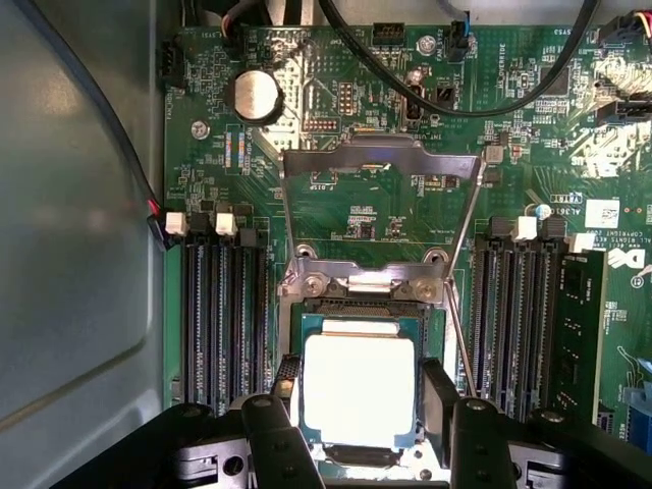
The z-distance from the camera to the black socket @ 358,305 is 16.7cm.
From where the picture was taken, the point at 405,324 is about 14.7cm away.
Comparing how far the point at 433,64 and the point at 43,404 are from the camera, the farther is the point at 433,64.
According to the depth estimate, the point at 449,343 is 17.1cm from the camera.
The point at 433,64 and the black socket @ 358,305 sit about 10.5cm from each other.
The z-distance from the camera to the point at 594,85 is 16.2cm.
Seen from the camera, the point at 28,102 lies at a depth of 10.5cm.
